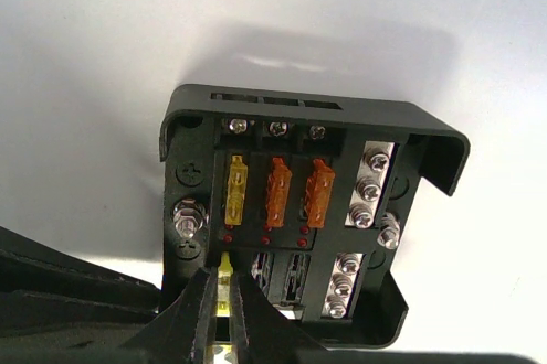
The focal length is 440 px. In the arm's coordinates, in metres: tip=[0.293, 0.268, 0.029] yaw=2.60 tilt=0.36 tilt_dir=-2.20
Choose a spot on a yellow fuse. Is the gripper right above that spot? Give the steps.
Yellow fuse: at (225, 268)
Going straight down, the gripper lands at: (214, 276)
Gap right in the image ≈ 0.004 m
Gap up in the image ≈ 0.005 m
Image right, in the arm's axes = (cos(yaw), sin(yaw)) = (cos(2.60), sin(2.60)) = (-0.857, 0.516)
Image up, in the arm's axes = (-sin(yaw), cos(yaw)) = (-0.516, -0.857)
Move = gap right * image right + gap up * image up = 0.004 * (-0.857, 0.516) + 0.005 * (-0.516, -0.857) = (-0.006, -0.002) m
New position = tip + move = (0.293, 0.268) + (-0.006, -0.002) = (0.287, 0.266) m
Distance to move = sqrt((-0.006)^2 + (-0.002)^2) = 0.006 m
Lined up (within 0.02 m)? 0.006 < 0.02, so yes
